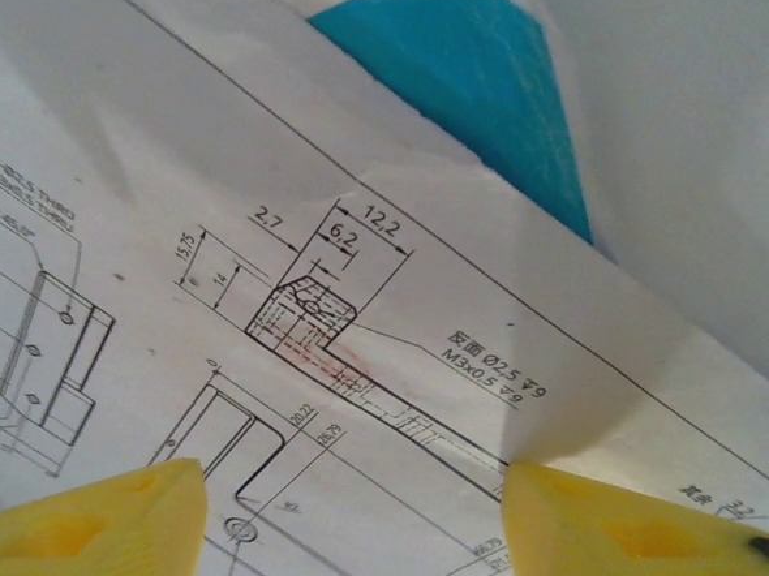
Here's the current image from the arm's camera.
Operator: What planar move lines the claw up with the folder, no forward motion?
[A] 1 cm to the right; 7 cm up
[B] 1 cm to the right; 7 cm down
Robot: A
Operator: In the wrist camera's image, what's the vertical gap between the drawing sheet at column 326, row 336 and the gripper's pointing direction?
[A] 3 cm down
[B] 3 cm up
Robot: B
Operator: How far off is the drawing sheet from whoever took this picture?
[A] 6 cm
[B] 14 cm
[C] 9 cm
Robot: C
